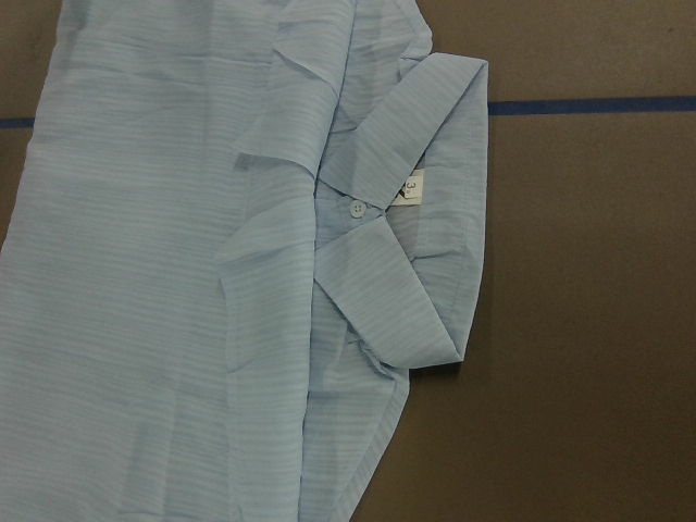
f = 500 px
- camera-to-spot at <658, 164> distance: 29 cm.
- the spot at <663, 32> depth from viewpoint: 31 cm.
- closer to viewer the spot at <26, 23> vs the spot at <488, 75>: The spot at <488, 75>.
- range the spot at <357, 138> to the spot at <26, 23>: 37 cm.
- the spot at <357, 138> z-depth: 35 cm.
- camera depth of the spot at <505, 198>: 31 cm.
